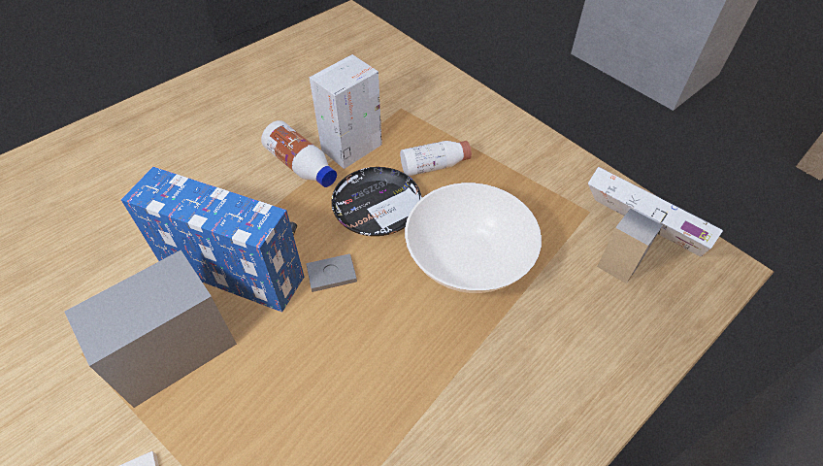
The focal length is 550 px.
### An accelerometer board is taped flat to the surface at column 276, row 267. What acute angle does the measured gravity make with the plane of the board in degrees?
0 degrees.

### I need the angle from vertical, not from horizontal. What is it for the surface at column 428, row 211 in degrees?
29 degrees.

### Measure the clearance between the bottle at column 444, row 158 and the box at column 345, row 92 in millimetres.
53 mm.

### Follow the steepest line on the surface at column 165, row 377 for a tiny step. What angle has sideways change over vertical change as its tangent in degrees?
0 degrees.

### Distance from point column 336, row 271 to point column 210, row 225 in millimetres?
188 mm.

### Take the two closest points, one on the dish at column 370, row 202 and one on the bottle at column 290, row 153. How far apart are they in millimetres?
10 mm.

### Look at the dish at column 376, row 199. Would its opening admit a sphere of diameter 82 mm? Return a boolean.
True

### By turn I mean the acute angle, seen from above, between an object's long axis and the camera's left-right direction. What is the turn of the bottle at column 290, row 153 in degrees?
45 degrees.

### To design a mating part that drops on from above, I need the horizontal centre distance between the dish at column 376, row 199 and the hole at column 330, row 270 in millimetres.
133 mm.

